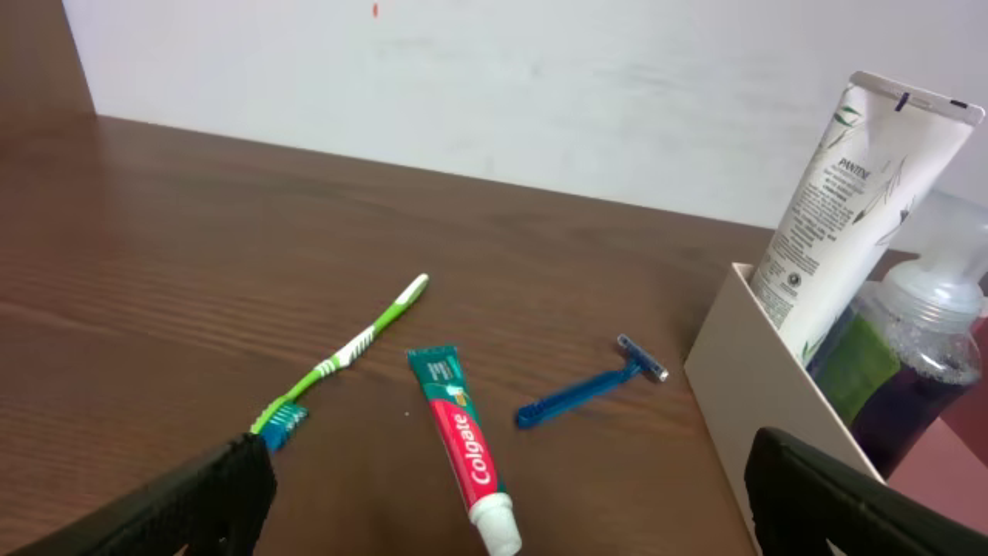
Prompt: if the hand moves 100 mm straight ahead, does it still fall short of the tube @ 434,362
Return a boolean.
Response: true

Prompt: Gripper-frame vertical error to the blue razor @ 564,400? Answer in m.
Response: 0.138 m down

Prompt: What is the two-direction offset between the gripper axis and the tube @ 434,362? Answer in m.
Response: 0.041 m to the left, then 0.118 m down

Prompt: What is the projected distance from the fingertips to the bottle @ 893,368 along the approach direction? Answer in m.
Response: 0.139 m

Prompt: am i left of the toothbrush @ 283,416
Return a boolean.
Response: false

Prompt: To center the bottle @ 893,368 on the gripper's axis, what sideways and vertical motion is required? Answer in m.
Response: 0.203 m to the right, then 0.081 m down

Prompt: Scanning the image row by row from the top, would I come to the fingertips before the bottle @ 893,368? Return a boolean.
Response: false

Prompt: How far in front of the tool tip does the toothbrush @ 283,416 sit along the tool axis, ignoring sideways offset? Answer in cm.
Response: 14.4 cm

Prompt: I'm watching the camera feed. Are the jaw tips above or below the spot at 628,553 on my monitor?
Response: above

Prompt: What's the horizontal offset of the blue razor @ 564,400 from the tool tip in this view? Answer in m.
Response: 0.042 m to the right

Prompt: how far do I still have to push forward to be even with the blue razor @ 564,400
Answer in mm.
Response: 182 mm

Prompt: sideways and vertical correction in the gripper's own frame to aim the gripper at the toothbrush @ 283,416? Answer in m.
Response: 0.119 m to the left, then 0.118 m down

